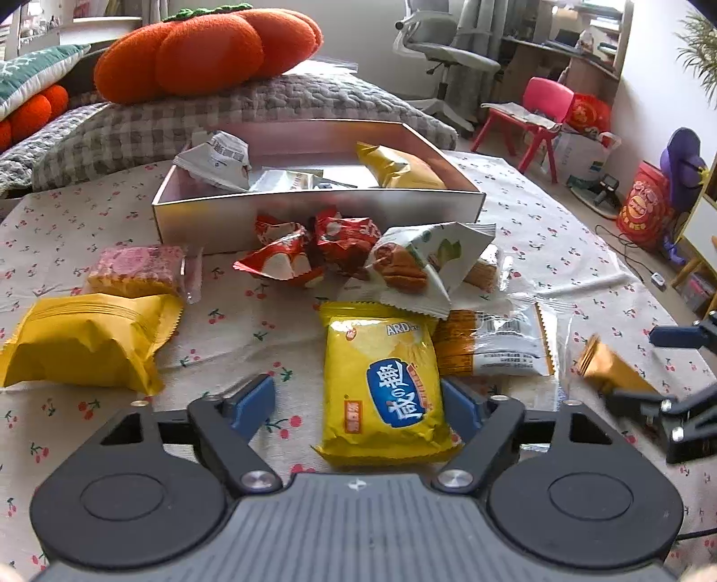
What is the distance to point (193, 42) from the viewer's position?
271mm

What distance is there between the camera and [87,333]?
126 mm

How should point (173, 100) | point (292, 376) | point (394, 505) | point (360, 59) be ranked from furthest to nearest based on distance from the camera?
point (360, 59) > point (173, 100) > point (292, 376) > point (394, 505)

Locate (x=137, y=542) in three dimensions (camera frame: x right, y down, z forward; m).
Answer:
(-0.035, 0.039, 0.035)

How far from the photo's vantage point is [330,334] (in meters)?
0.161

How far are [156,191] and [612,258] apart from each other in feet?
1.674

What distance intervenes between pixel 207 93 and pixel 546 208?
0.463 m

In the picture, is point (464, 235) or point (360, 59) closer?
point (464, 235)

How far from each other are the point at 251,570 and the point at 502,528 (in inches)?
1.57

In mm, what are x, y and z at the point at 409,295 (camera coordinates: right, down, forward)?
(28, -5, 174)

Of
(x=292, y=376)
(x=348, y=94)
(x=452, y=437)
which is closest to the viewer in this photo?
(x=452, y=437)

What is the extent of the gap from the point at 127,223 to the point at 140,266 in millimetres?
118

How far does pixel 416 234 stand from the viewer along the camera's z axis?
177 millimetres

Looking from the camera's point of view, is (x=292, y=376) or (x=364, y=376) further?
(x=292, y=376)

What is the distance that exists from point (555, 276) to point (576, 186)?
1548 mm

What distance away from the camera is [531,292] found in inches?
9.22

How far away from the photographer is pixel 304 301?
202mm

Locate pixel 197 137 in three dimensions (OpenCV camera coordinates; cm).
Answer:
(-16.0, -17.0, 28.0)

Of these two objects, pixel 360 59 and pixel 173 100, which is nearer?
pixel 173 100

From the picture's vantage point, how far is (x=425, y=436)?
0.415ft

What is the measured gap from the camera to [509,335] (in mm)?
167

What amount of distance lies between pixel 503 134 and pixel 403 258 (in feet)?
6.516

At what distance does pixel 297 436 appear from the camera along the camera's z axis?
14.4cm
